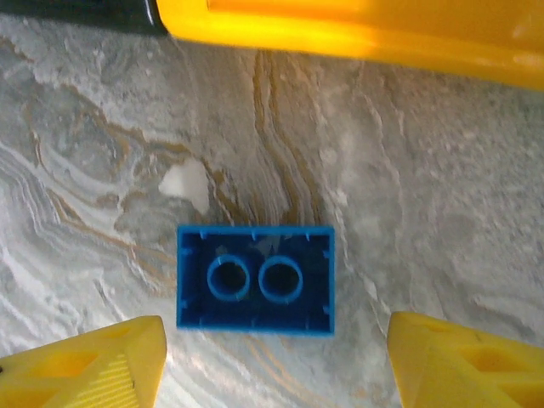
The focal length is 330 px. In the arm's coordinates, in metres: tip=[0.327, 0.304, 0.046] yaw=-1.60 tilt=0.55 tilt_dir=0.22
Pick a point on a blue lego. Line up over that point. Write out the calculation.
Blue lego: pixel (248, 278)
Going straight down, the gripper lands at: (278, 326)
Offset right in the picture ~ -0.009 m
Offset up in the picture ~ 0.014 m
Picture right, in the arm's axes = (cos(yaw), sin(yaw)) = (cos(-1.60), sin(-1.60)) = (-0.029, -1.000)
Picture up, in the arm's axes = (-sin(yaw), cos(yaw)) = (1.000, -0.029)
Move = offset right * picture right + offset up * picture up = -0.009 * (-0.029, -1.000) + 0.014 * (1.000, -0.029) = (0.014, 0.009) m
Target = tip + move = (0.327, 0.304) + (0.014, 0.009) = (0.341, 0.313) m
Distance to move = sqrt(0.014**2 + 0.009**2) = 0.017 m
Already lined up (within 0.02 m)? 0.017 < 0.02, so yes
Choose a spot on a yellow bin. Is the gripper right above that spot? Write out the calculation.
Yellow bin: pixel (482, 38)
Going straight down, the gripper lands at: (278, 326)
Offset right in the picture ~ 0.053 m
Offset up in the picture ~ 0.074 m
Picture right, in the arm's axes = (cos(yaw), sin(yaw)) = (cos(-1.60), sin(-1.60)) = (-0.029, -1.000)
Picture up, in the arm's axes = (-sin(yaw), cos(yaw)) = (1.000, -0.029)
Move = offset right * picture right + offset up * picture up = 0.053 * (-0.029, -1.000) + 0.074 * (1.000, -0.029) = (0.072, -0.055) m
Target = tip + move = (0.327, 0.304) + (0.072, -0.055) = (0.399, 0.249) m
Distance to move = sqrt(0.072**2 + (-0.055)**2) = 0.091 m
Lined up (within 0.02 m)? 0.091 >= 0.02, so no
